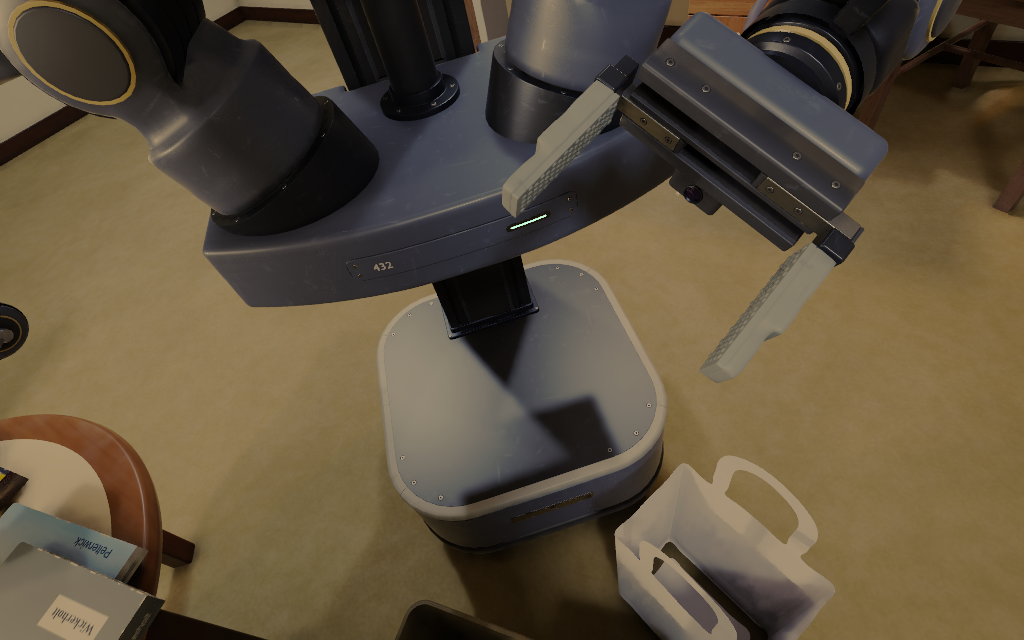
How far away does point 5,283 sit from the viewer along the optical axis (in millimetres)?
1845

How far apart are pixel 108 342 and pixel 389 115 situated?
4.902ft

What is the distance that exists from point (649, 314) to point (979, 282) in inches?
28.42

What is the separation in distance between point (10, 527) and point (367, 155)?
61.0cm

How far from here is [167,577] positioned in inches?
41.40

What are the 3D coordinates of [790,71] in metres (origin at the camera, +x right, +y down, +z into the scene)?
(0.129, -0.115, 0.239)

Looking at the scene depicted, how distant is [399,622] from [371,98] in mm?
864

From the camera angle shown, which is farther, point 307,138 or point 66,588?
point 66,588

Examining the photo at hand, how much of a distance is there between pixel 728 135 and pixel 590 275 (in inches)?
31.41

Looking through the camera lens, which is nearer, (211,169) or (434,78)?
(211,169)

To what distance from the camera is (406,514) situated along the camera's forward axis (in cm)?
104.7

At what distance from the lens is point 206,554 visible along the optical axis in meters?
1.07

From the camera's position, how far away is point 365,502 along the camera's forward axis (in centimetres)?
107.9

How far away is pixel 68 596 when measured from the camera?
1.666 ft

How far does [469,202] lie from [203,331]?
1374 millimetres

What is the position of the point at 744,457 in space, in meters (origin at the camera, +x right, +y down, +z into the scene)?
(0.452, 0.267, 1.000)

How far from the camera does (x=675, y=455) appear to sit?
3.368 feet

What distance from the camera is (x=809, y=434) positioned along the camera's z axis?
100.6 cm

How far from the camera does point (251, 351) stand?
1.42 meters

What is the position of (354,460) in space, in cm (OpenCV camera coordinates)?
(-35.1, 31.3, 114.6)

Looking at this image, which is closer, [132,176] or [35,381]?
[35,381]

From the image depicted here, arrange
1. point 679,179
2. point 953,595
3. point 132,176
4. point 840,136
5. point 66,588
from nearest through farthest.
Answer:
point 840,136 → point 679,179 → point 66,588 → point 953,595 → point 132,176

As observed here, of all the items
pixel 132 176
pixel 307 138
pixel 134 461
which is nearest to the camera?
pixel 307 138
